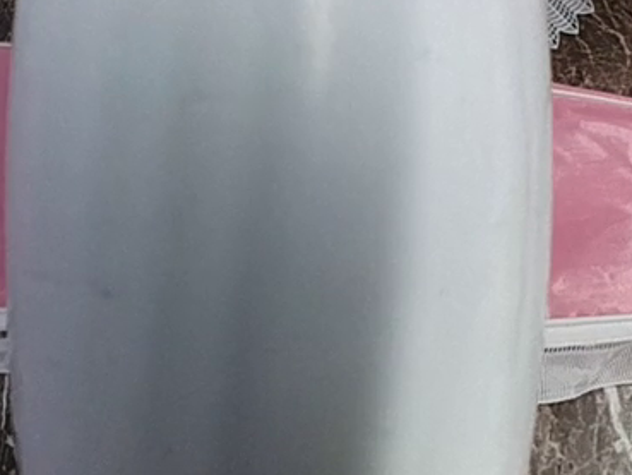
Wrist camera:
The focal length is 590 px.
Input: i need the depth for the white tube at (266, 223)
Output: 0.043 m
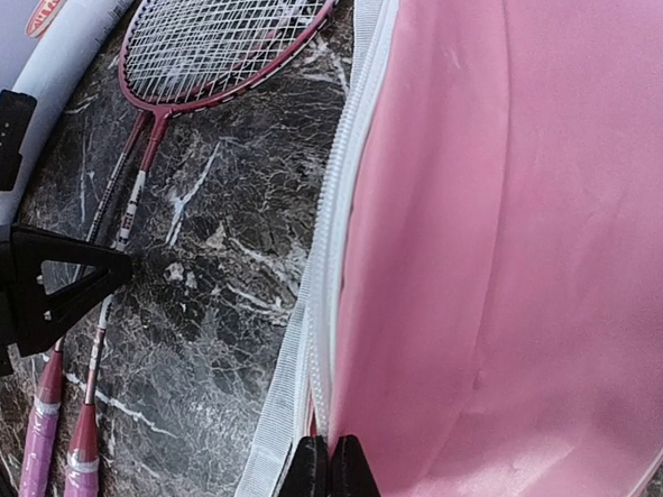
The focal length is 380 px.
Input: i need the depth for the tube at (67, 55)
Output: 0.292 m
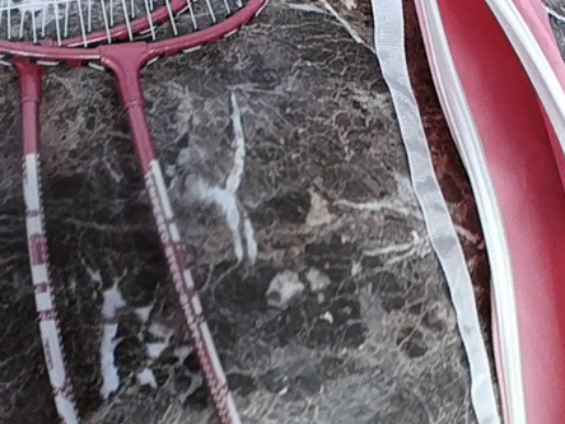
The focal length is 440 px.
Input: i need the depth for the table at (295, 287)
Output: 0.173 m
